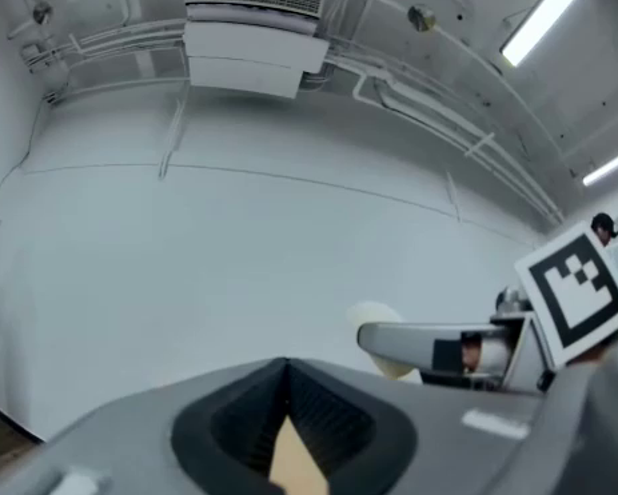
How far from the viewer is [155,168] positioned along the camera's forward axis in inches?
40.86

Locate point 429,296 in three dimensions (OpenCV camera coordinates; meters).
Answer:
(0.895, 0.349, 1.393)

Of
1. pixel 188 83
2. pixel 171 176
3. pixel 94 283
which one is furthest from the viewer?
pixel 188 83

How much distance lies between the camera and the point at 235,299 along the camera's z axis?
37.81 inches

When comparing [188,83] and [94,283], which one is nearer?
[94,283]

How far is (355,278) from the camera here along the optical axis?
48.44 inches

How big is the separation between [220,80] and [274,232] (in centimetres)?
121.3

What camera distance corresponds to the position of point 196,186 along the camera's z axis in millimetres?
1093

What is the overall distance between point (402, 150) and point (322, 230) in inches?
54.56

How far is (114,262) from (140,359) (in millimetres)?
552

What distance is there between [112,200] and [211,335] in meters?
1.04

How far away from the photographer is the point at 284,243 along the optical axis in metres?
1.16

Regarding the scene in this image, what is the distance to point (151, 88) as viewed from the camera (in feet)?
4.06

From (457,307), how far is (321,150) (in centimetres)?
166.4

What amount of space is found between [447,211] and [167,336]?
95.52 inches

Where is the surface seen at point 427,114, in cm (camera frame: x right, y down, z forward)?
(104.8, -113.7, 149.0)

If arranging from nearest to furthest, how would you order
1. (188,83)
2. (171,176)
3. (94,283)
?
(94,283), (171,176), (188,83)

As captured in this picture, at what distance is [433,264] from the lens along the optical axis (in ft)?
4.95

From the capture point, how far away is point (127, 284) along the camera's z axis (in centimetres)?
78.2

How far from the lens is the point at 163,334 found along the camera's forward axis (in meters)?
0.78

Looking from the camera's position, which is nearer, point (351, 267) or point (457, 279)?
point (351, 267)

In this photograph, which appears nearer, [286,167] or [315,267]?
[315,267]

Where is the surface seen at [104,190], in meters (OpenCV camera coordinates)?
(-1.278, -0.402, 0.875)
